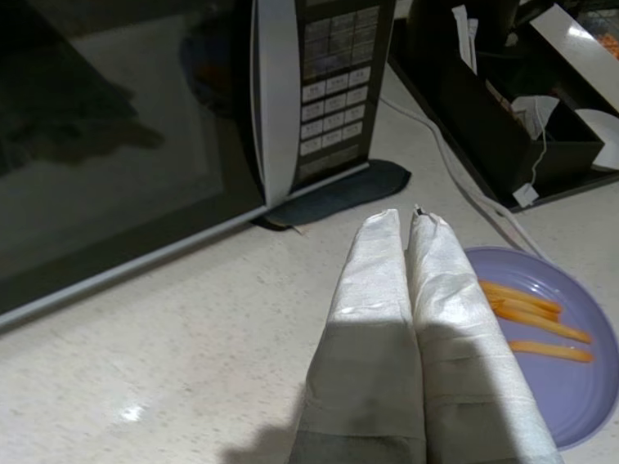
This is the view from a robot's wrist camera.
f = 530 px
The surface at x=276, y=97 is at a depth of 38 cm.
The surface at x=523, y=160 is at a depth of 53 cm.
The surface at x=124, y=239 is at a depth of 41 cm.
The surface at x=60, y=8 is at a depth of 28 cm.
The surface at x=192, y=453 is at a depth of 39 cm.
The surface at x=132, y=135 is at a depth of 35 cm.
